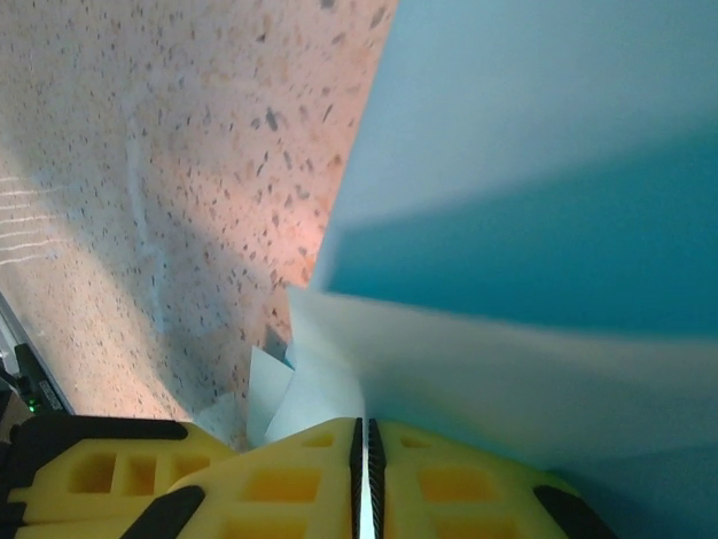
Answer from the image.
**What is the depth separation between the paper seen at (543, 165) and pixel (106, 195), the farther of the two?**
12.0 cm.

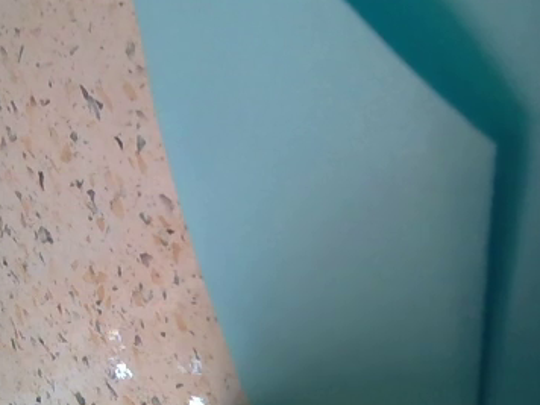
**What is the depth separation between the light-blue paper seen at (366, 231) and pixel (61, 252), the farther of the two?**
5.1 cm.

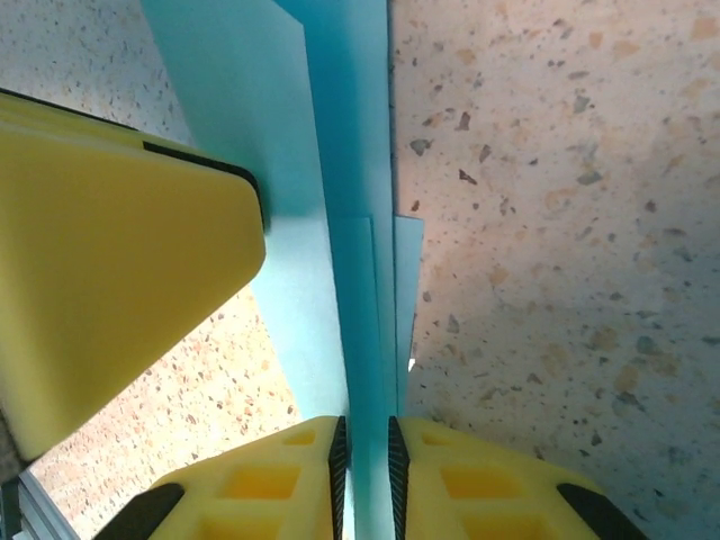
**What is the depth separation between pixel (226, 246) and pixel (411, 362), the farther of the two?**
3.1 cm.

